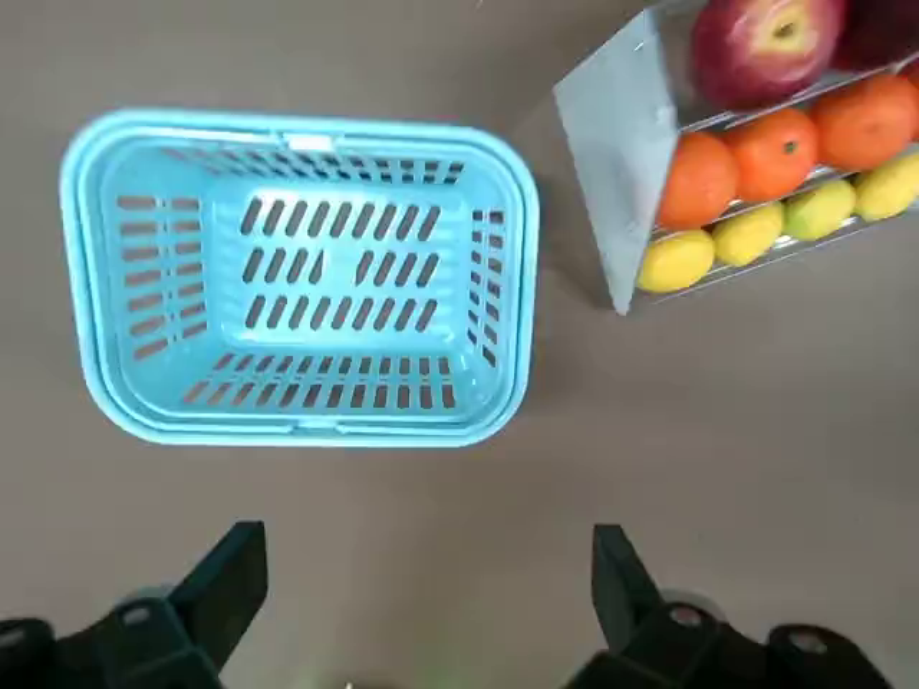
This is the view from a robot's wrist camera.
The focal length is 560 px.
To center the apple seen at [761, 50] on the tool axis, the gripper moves 17.3 cm right and 19.9 cm up.
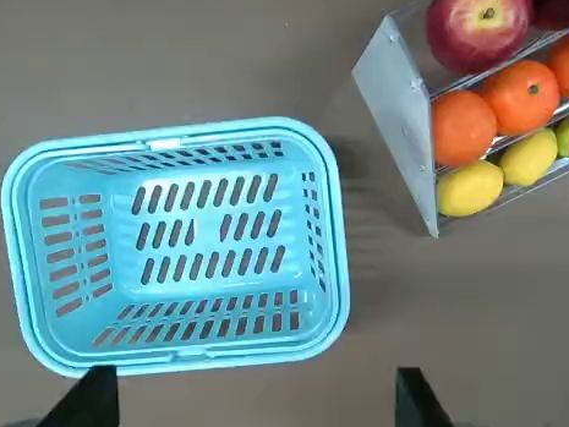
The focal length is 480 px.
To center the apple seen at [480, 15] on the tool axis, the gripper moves 15.0 cm right and 17.8 cm up.
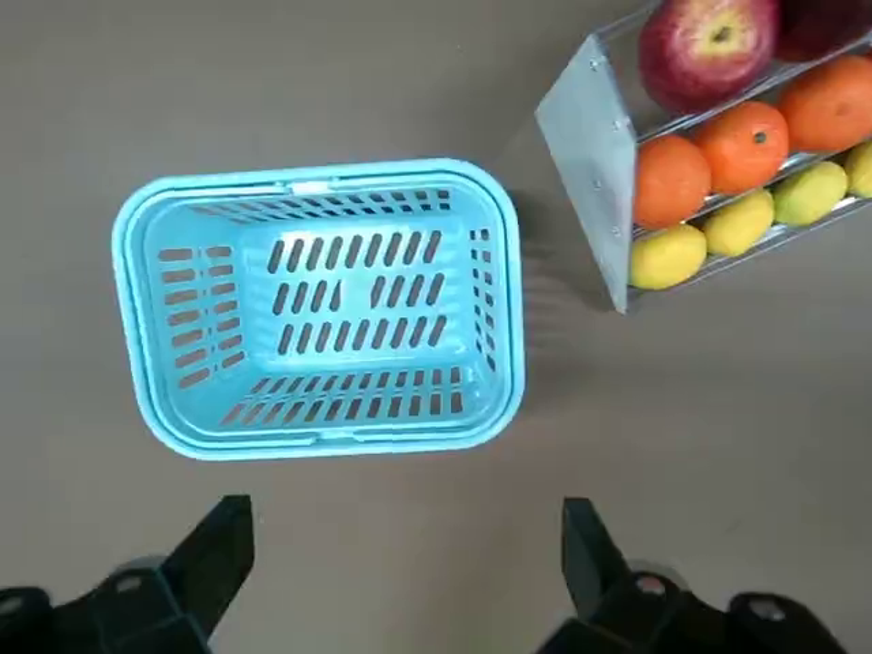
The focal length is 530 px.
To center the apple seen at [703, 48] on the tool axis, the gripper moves 16.4 cm right and 20.0 cm up.
